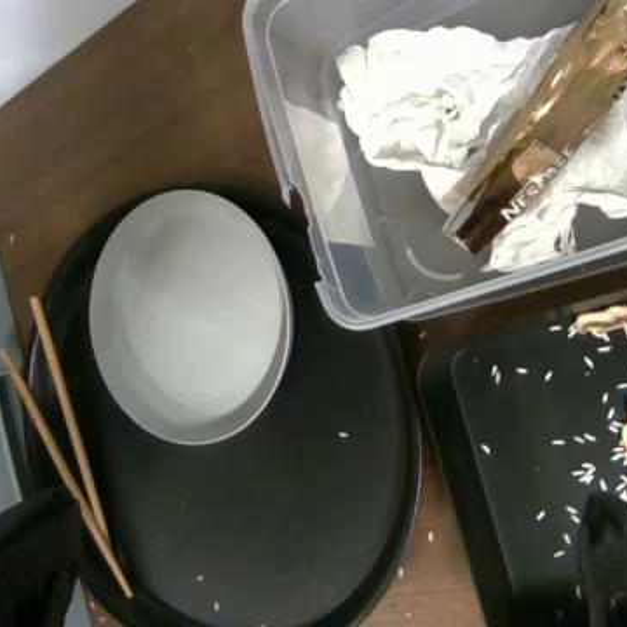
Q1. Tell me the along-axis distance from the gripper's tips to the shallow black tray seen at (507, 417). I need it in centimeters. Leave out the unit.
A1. 20.8

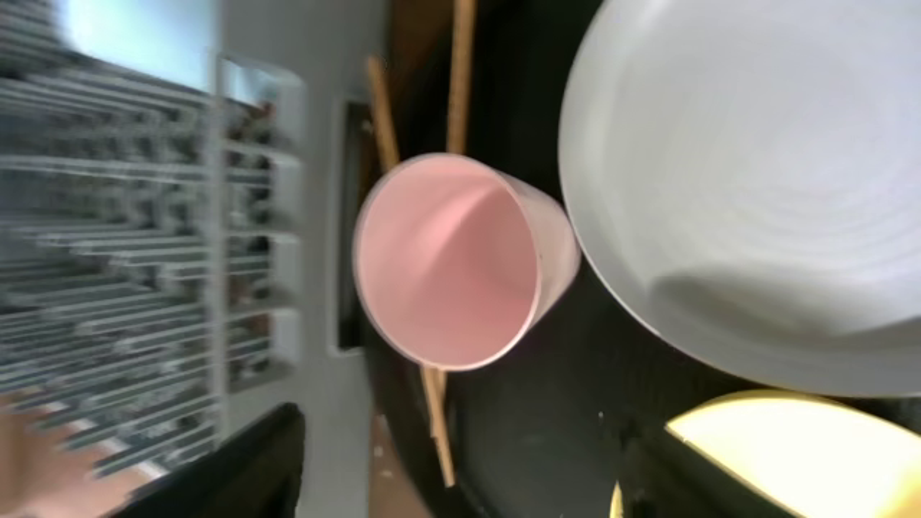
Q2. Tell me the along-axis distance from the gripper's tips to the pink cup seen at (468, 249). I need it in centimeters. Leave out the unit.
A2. 13.1

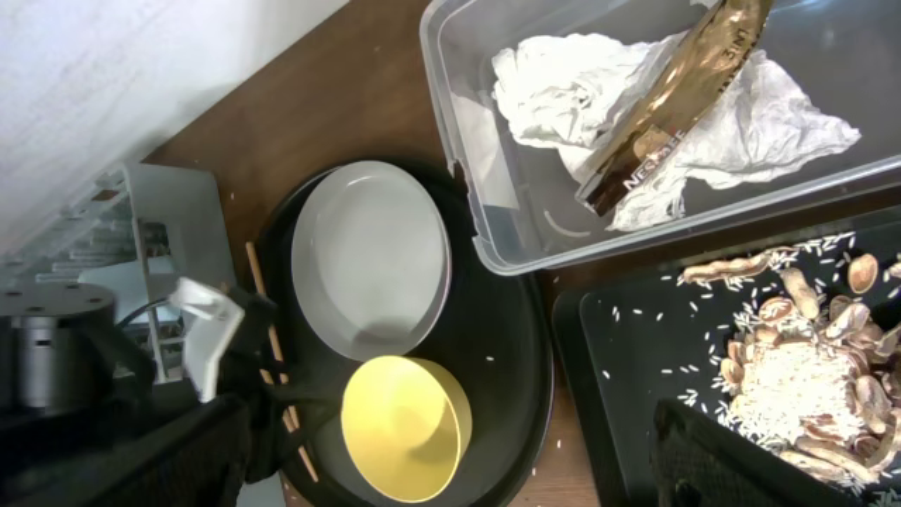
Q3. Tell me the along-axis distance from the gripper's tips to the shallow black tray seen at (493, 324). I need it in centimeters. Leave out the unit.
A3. 25.2

